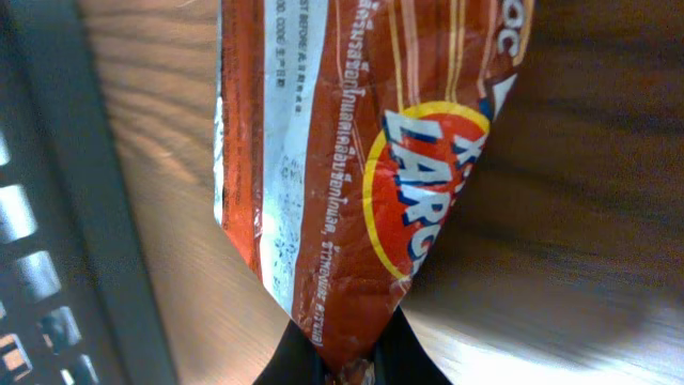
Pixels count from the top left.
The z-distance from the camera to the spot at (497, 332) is 0.081 m.
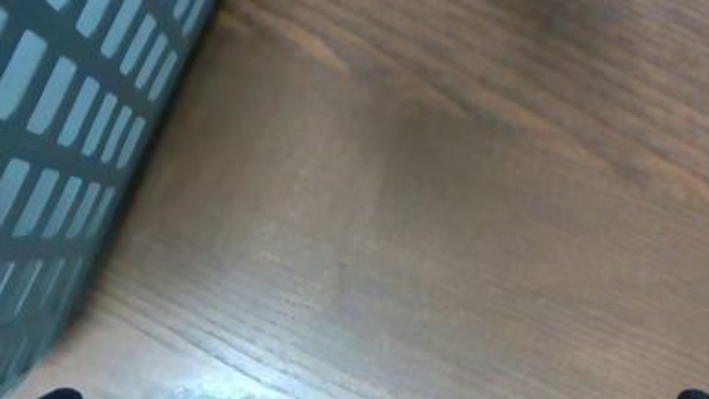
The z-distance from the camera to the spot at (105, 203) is 0.289 m.
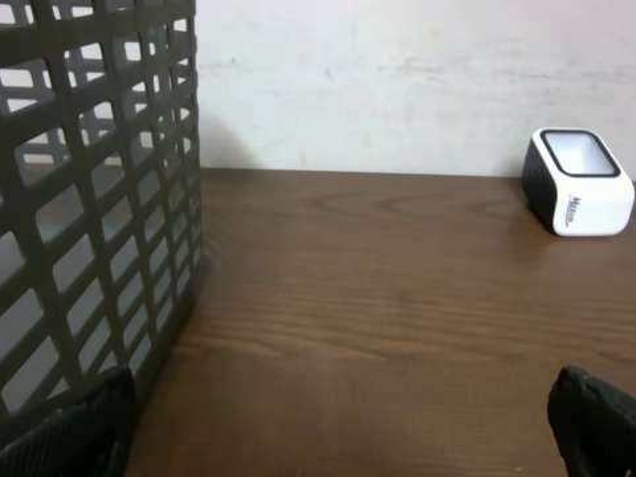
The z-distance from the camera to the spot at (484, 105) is 0.555 m.
